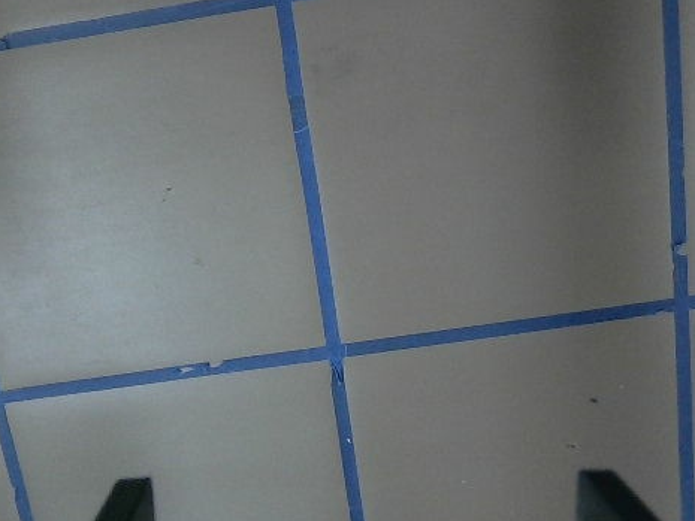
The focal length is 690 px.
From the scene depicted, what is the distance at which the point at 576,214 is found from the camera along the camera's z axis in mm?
472

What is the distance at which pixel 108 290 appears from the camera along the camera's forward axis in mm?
471

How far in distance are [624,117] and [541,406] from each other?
0.685ft

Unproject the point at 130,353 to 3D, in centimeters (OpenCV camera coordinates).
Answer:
(-15.3, 6.5, 48.4)

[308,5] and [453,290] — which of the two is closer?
[308,5]

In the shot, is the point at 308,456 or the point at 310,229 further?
the point at 308,456

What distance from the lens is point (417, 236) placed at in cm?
47.1

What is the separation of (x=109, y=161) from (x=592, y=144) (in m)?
0.316

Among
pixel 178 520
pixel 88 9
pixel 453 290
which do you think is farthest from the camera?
pixel 178 520

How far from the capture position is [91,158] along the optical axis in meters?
0.447

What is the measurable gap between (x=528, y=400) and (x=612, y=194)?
0.156 metres

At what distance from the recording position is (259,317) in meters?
0.482

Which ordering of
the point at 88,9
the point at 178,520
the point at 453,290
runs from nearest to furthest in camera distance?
the point at 88,9
the point at 453,290
the point at 178,520

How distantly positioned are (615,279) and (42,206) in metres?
0.391

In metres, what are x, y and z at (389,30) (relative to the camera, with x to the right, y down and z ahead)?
(0.026, -0.145, 0.434)

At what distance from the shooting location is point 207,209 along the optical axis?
0.460m

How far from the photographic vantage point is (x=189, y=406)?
1.631 feet

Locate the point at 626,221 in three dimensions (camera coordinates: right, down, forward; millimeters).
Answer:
(187, -26, 475)

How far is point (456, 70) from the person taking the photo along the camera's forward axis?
443 millimetres

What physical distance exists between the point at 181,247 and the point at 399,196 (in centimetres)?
15.1

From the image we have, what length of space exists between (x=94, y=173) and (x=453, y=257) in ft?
0.809

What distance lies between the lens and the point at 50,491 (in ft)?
1.678

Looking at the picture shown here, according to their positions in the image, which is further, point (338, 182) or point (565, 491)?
point (565, 491)
